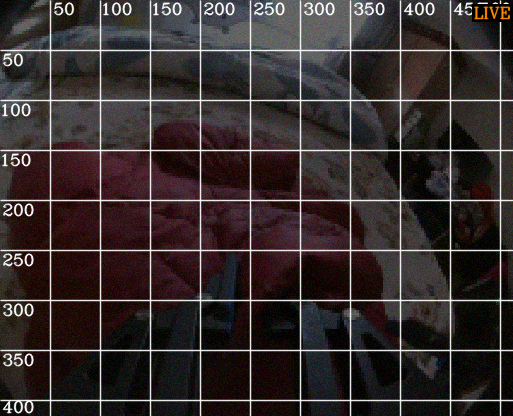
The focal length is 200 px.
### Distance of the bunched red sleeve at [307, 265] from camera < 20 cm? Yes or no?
yes

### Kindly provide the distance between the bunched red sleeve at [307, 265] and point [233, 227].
Close to 8.5 cm.

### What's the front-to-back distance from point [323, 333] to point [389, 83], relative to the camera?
Point [389, 83] is 137.4 cm farther back.

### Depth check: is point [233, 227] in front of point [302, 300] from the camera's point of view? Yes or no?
no

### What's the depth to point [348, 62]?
150.0 cm or so.

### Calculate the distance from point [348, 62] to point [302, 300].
Looks like 243.7 cm.

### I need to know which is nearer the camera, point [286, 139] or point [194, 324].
Looks like point [194, 324].

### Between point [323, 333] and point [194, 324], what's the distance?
Close to 4.6 cm.

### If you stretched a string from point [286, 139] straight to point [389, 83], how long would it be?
Best guess: 212.1 cm.

